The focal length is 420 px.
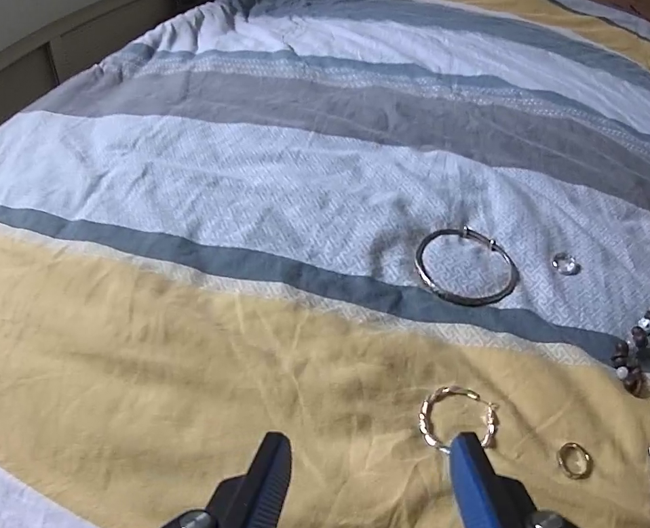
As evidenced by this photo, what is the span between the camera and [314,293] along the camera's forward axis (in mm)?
255

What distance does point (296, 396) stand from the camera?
0.678 ft

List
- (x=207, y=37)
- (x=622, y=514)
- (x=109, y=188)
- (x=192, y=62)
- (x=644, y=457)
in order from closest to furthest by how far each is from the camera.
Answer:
(x=622, y=514), (x=644, y=457), (x=109, y=188), (x=192, y=62), (x=207, y=37)

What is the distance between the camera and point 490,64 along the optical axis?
1.928 ft

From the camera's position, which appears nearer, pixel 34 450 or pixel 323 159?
pixel 34 450

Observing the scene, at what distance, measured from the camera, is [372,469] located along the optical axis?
0.178 m

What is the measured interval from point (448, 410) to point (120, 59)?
76.0 centimetres

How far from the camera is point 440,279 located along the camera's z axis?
0.263m

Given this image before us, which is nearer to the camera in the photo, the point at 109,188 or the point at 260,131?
the point at 109,188

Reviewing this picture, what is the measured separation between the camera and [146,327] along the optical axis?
0.236 meters

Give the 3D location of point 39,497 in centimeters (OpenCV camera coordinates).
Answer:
(-16.1, 11.5, 15.9)

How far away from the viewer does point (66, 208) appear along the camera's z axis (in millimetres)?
323

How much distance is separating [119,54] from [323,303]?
0.687 metres

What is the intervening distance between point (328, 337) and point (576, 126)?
427 millimetres

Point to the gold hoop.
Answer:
[457,416]

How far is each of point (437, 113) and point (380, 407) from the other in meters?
0.356

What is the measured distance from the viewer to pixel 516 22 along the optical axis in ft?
3.002

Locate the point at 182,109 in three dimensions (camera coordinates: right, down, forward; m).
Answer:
(-0.170, -0.188, 0.453)
